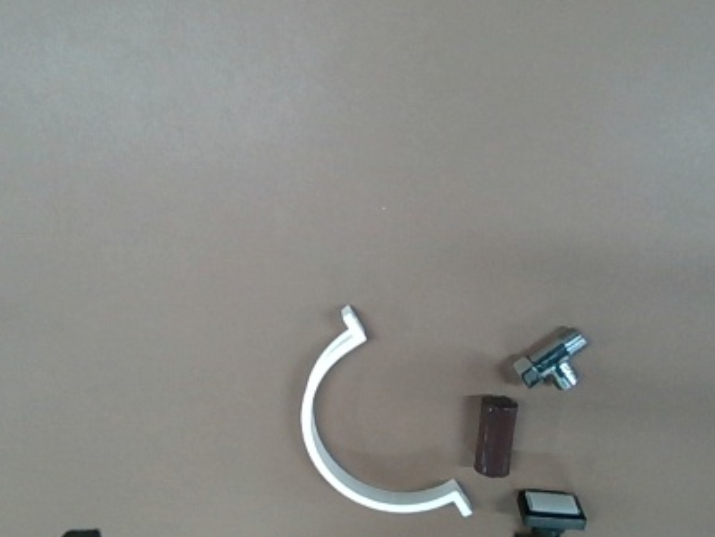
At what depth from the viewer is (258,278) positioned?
1.823 ft

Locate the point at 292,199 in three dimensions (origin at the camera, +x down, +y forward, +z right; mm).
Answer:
(-53, 545, -51)

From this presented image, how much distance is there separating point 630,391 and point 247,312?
31.9cm

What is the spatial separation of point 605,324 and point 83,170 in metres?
0.432

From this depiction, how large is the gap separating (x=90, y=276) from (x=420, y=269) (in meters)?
0.267

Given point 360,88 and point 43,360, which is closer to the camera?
point 360,88

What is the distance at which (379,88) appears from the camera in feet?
1.741

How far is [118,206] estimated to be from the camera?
54.9cm

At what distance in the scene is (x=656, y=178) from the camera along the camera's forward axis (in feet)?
1.763

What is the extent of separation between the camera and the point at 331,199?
1.787 ft

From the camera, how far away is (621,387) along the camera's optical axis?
22.19 inches

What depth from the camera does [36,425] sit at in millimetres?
580

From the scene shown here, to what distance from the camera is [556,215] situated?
0.543m

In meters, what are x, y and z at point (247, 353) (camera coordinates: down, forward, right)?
(0.070, 0.566, -0.090)

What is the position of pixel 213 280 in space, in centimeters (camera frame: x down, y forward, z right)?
(1.0, 55.7, -11.6)

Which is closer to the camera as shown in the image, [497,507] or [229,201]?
[229,201]

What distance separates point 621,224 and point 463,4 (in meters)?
0.205

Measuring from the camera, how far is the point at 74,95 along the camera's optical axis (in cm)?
53.6

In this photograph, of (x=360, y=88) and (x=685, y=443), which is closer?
(x=360, y=88)

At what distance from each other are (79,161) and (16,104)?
63mm
